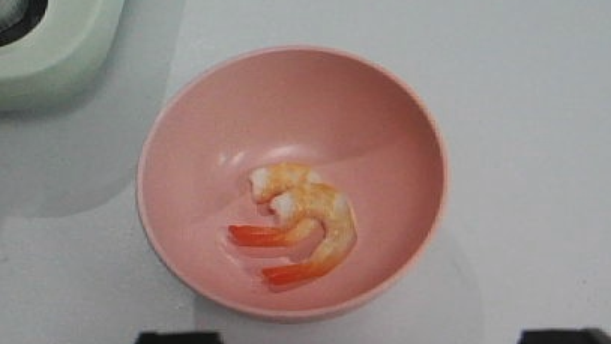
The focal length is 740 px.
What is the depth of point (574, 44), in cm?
43.3
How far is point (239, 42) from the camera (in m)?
0.429
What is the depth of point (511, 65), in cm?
42.5
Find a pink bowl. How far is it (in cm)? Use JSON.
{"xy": [326, 110], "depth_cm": 36.9}
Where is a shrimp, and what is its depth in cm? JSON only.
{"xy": [320, 203], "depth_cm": 35.8}
